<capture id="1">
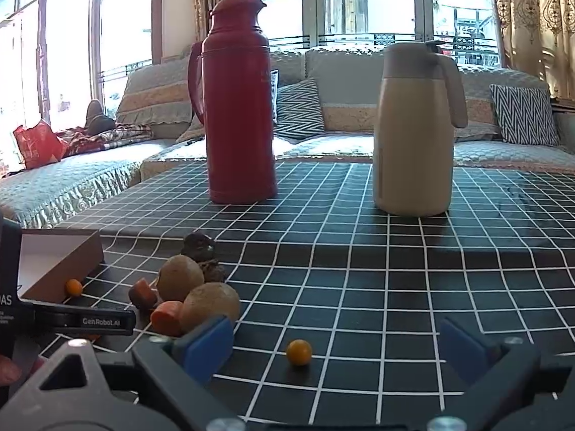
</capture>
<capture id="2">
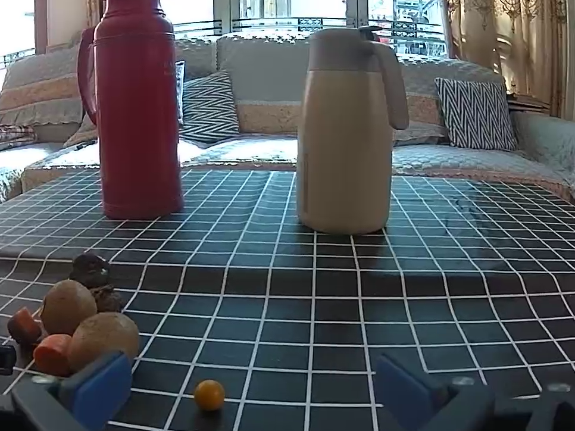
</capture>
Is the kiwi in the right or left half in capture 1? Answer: left
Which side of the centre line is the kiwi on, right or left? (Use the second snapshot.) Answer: left
